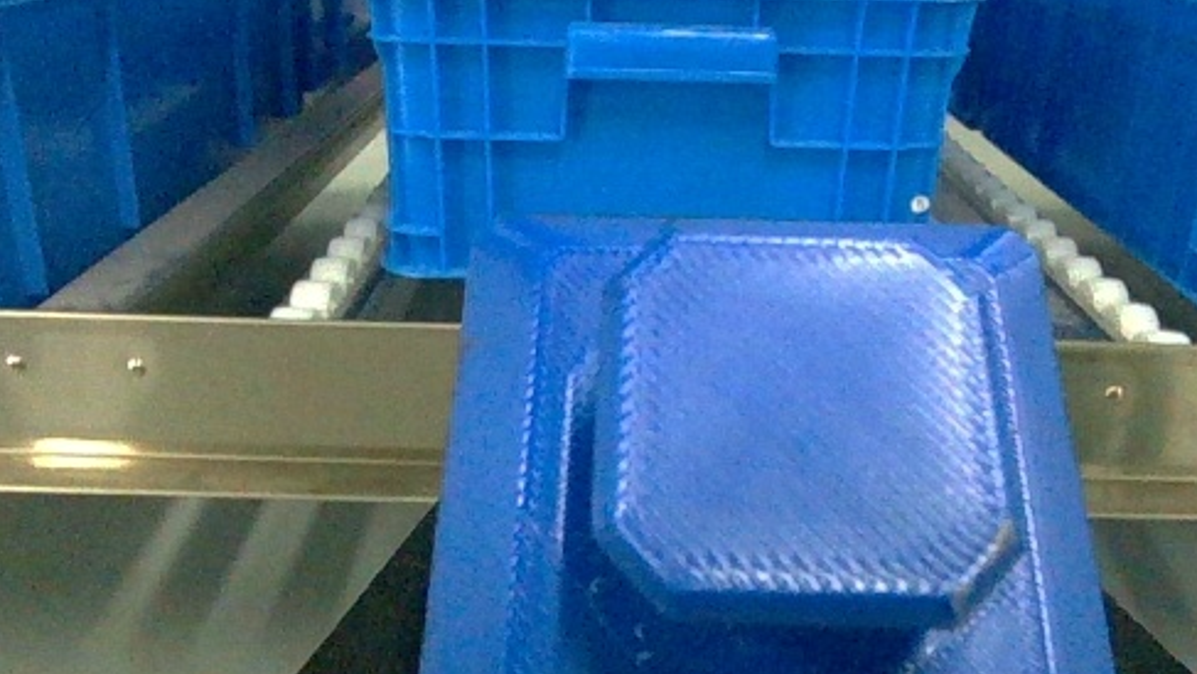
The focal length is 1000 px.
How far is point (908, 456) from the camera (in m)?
0.06
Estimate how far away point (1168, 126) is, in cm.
57.8
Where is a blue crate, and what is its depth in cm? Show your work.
Location: (625, 75)
Opposite edges: (389, 111), (958, 67)
Size in the image = sqrt((958 - 389)**2 + (111 - 67)**2) = 571 px
Real size ~ 28.7 cm
Depth = focal length * real size / size in the image = 1000 * 28.7 / 571 = 50.3 cm
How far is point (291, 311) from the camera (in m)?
0.52
